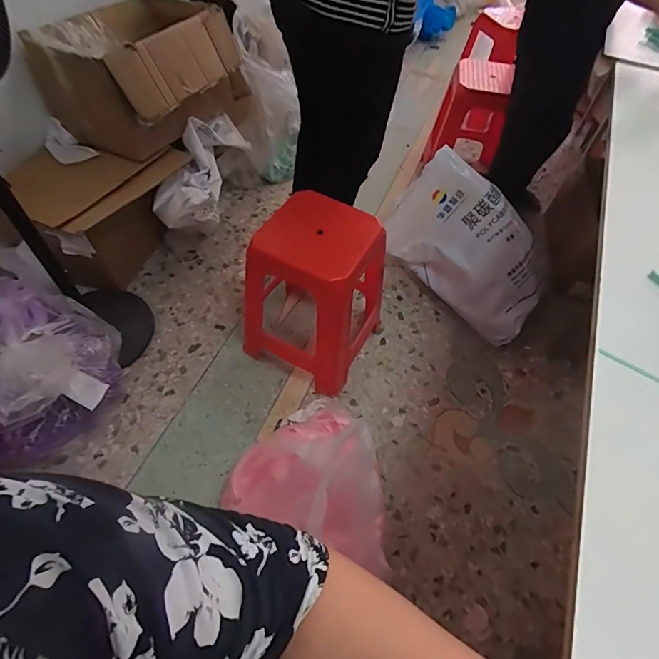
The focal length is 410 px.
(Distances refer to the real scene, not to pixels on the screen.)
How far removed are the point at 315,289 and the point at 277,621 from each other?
2.803 ft

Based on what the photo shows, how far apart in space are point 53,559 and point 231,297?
4.380ft

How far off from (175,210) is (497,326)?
1129 millimetres

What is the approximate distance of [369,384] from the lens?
131.8 cm

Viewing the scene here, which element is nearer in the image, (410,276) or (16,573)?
(16,573)

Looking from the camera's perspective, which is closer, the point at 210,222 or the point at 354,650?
the point at 354,650

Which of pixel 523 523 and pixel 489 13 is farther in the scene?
pixel 489 13

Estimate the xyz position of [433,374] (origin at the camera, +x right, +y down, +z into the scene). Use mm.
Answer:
(342, 149, 1357)

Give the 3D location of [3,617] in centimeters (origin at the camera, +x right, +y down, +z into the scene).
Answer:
(-13.0, 11.5, 17.1)

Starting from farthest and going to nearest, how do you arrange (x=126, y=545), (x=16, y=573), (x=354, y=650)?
(x=354, y=650) > (x=126, y=545) > (x=16, y=573)

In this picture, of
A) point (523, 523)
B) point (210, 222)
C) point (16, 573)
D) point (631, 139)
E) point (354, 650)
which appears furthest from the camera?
point (210, 222)

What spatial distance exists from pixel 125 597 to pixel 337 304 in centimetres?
93.1

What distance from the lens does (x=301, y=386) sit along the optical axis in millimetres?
1308

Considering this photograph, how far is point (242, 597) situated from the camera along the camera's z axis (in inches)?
10.89

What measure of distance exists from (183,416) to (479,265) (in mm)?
1048

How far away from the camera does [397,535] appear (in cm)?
106.8

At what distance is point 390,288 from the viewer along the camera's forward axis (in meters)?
1.560

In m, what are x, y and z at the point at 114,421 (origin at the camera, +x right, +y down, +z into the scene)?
(-0.614, 0.264, 1.205)

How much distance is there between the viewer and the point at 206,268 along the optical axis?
158.5 cm

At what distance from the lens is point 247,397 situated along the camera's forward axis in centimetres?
126.8

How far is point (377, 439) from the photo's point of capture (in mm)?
1228

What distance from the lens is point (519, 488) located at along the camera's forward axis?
1117mm

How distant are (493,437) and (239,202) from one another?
1.364 metres
